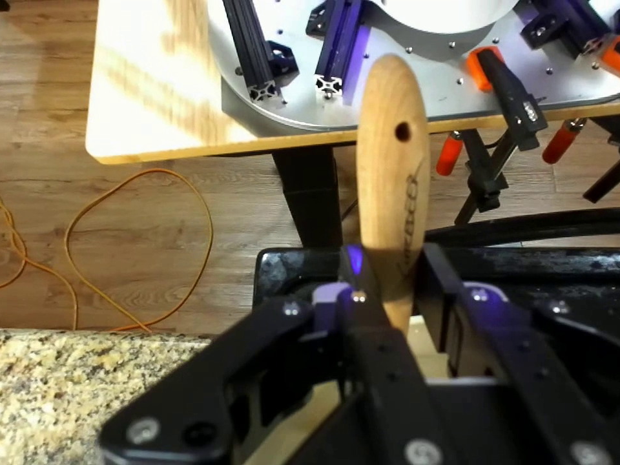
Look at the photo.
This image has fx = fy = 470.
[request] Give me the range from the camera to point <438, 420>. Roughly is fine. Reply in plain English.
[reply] The distance from the camera to point <438, 420> is 7 cm.
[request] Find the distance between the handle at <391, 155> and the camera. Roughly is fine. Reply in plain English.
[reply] Looking through the camera, the handle at <391, 155> is about 15 cm away.
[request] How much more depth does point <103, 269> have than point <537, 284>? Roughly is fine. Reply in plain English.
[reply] From the camera, point <103, 269> is more distant than point <537, 284> by 103 cm.
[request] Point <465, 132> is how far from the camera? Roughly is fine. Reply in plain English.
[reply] Point <465, 132> appears at a camera distance of 51 cm.
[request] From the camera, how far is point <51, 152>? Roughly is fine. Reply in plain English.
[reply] Point <51, 152> sits 153 cm from the camera.
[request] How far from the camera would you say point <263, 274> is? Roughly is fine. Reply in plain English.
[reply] The camera is separated from point <263, 274> by 37 cm.
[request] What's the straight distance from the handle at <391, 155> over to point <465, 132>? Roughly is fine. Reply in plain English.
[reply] Taking depth into account, the handle at <391, 155> and point <465, 132> are 40 cm apart.
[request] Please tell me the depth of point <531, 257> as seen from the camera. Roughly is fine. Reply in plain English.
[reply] From the lens, point <531, 257> is about 35 cm away.
